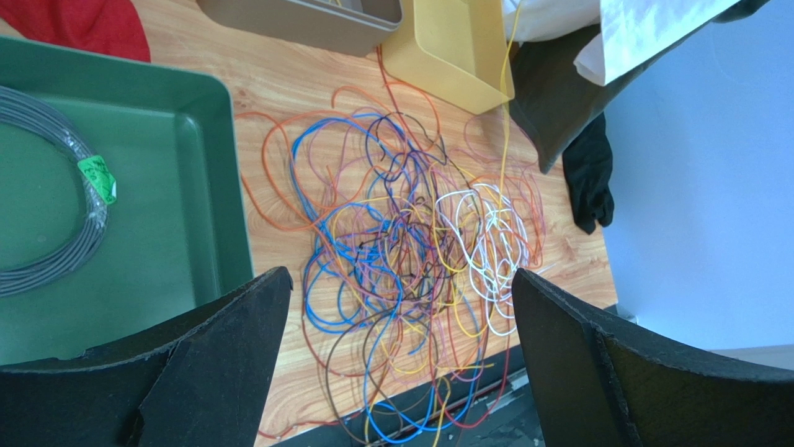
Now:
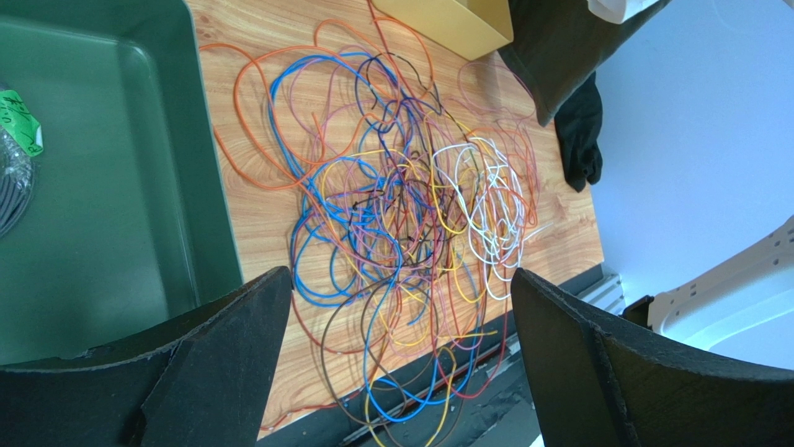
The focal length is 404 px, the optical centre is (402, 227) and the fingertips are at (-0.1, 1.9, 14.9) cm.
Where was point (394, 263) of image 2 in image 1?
[396, 297]
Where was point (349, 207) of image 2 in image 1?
[356, 246]
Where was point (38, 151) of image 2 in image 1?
[113, 200]
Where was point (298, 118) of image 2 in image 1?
[315, 170]
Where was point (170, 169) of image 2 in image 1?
[208, 213]
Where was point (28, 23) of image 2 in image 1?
[114, 106]
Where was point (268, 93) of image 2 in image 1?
[290, 150]
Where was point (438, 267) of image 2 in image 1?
[438, 302]
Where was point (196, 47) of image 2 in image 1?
[232, 115]
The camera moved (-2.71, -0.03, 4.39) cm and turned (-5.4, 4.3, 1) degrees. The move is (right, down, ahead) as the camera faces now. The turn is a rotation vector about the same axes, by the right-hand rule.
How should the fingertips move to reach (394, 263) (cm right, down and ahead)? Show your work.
In image 1: (396, 297)
Lens distortion: small
Corrected for the turn = (396, 297) rotated by (5.4, -4.3, -1) degrees = (367, 259)
Shift in x = 367 - 394 = -27 px
Pixels from centre = 367 - 402 = -35 px
Depth = (focal length · move right - pixels from centre · move ahead) / shift = (404 · (-2.71) - (-35) · 4.39) / (-27) = (-1094.84 - (-153.65)) / (-27) = -941.19 / (-27) = 34.9 cm
Right of the camera = (x - centre x) · depth / focal length = (394 - 402) · 34.9 / 404 = -0.7 cm
Down from the camera = (y - centre y) · depth / focal length = (263 - 227) · 34.9 / 404 = 3.1 cm
Offset = (right, down, depth) - fingertips = (-0.7, 3.1, 34.9) - (-0.1, 1.9, 14.9) = (-0.6, 1.2, 20.0) cm
Between the fingers? no
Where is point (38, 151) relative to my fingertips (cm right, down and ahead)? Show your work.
In image 1: (113, 200)
Lens distortion: small
Corrected for the turn = (113, 200) rotated by (5.4, -4.3, -1) degrees = (60, 164)
Shift in x = 60 - 38 = 22 px
Pixels from centre = 60 - 402 = -342 px
Depth = (focal length · move right - pixels from centre · move ahead) / shift = (404 · (-2.71) - (-342) · 4.39) / 22 = (-1094.84 - (-1501.38)) / 22 = 406.54 / 22 = 18.5 cm
Right of the camera ≈ -16.9 cm
Down from the camera ≈ -3.5 cm
Offset = (right, down, depth) - fingertips = (-16.9, -3.5, 18.5) - (-0.1, 1.9, 14.9) = (-16.8, -5.4, 3.6) cm
Between the fingers? no
